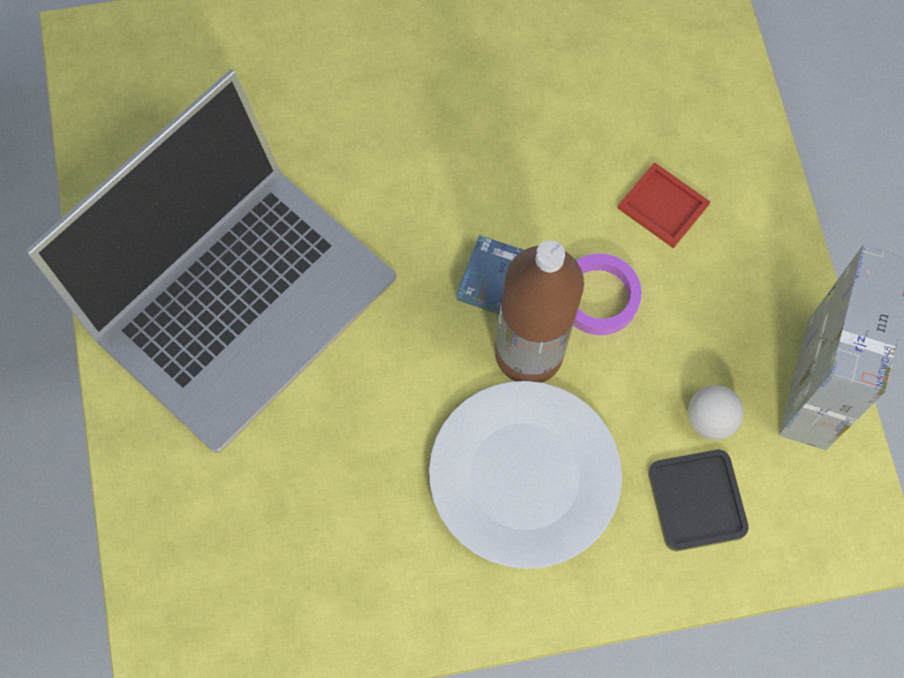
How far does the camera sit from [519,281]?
1.54 m

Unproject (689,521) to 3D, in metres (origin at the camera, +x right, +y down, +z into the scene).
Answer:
(0.287, 0.221, 1.714)

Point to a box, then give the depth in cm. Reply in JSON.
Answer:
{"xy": [847, 350], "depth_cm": 154.1}

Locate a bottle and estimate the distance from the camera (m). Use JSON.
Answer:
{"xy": [538, 312], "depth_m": 1.549}

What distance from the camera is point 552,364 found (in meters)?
1.72

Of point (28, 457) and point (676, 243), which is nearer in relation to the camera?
point (676, 243)

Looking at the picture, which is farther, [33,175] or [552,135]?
[33,175]

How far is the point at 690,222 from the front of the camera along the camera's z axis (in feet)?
6.04

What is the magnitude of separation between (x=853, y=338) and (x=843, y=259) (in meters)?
1.35

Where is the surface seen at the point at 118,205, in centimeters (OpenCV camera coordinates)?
(-39.1, -15.7, 166.2)

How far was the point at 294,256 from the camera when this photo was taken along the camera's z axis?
1811 millimetres

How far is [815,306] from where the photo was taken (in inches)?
71.54

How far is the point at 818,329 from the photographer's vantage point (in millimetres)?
1702

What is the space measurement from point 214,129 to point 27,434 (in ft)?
3.87

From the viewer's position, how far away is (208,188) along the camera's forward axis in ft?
5.79

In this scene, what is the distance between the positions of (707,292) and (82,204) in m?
0.78

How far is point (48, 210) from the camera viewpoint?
9.321 ft

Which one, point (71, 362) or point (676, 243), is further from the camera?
point (71, 362)

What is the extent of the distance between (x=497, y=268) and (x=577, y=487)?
29.5 cm
